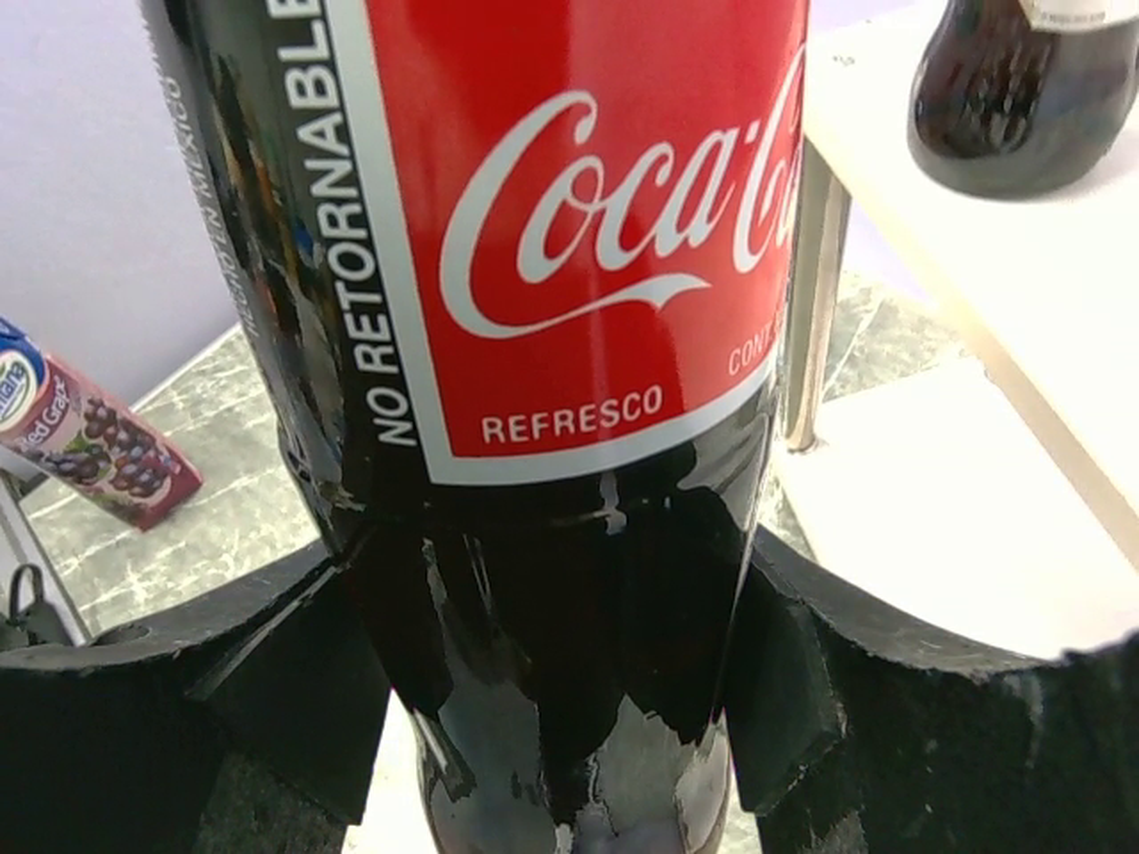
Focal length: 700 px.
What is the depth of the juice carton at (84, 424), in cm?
54.4
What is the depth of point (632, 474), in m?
0.069
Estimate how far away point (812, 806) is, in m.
0.076
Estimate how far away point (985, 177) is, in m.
0.213
